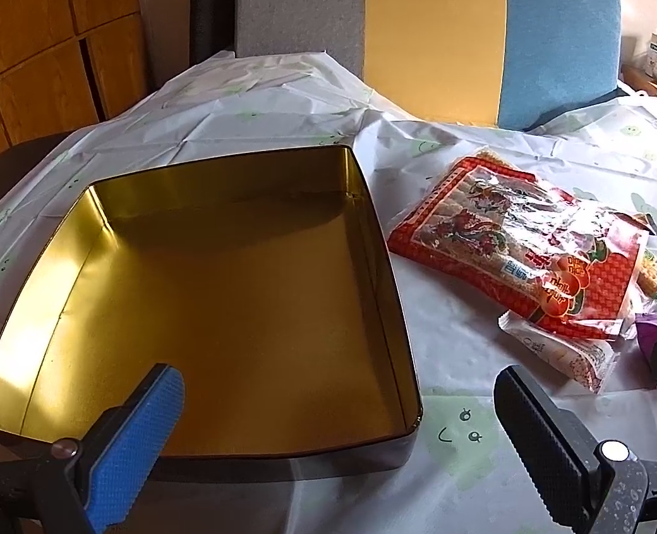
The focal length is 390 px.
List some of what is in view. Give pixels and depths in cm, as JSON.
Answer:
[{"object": "desk", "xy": [468, 508], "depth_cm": 16.9}, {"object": "open tin", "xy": [215, 293], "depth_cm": 29.7}]

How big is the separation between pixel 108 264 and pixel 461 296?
1.028ft

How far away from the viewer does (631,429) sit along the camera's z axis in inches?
7.26

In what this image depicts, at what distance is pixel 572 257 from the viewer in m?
0.255

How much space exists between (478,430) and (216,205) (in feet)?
1.021

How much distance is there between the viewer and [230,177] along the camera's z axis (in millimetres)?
364

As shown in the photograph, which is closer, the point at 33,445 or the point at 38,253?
the point at 33,445

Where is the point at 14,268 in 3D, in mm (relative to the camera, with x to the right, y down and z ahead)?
(-360, 5, 337)

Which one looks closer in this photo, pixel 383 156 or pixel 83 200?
pixel 83 200

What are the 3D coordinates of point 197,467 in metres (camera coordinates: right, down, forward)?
(-0.063, 0.096, 0.160)

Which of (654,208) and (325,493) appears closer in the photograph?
(325,493)

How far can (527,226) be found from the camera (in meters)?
0.282

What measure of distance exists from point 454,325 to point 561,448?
19.6 cm

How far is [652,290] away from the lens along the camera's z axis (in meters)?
0.259

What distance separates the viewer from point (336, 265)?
310 millimetres

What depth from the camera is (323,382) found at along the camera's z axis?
0.238 m

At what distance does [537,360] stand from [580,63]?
99.2 cm

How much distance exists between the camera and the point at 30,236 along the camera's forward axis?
0.377 metres
